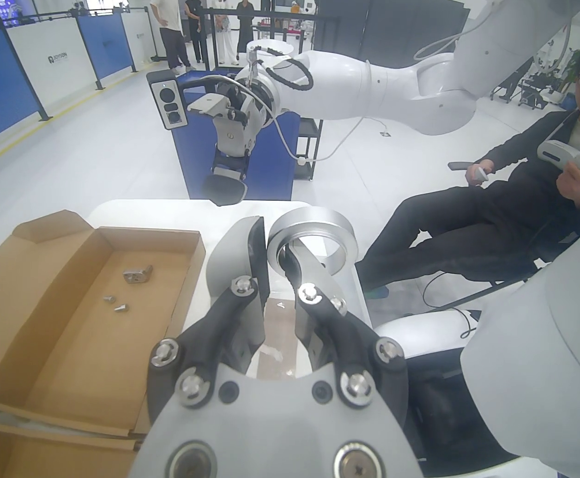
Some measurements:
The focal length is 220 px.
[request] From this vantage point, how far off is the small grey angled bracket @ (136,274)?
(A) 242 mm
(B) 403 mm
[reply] (B)
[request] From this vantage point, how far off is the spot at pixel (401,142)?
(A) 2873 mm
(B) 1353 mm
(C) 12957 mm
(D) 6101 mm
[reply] (A)
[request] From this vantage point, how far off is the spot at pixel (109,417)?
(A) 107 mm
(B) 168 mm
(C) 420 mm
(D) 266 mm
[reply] (D)
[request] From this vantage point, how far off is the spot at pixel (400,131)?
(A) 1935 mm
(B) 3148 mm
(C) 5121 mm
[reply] (B)
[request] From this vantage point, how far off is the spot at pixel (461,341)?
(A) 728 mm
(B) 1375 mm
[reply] (A)
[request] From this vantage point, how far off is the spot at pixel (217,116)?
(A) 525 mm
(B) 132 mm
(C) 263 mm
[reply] (C)
